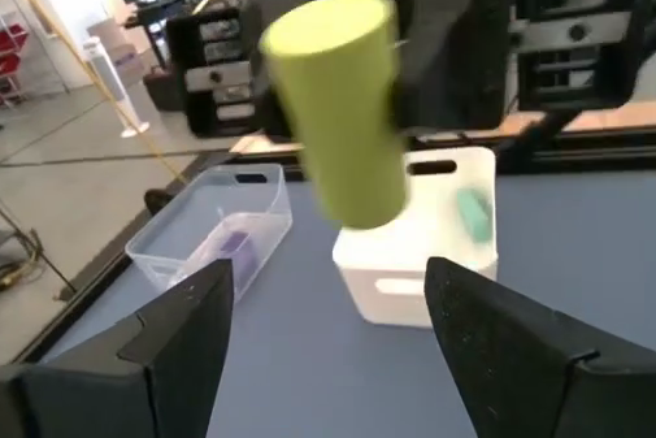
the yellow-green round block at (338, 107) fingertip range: 4 cm
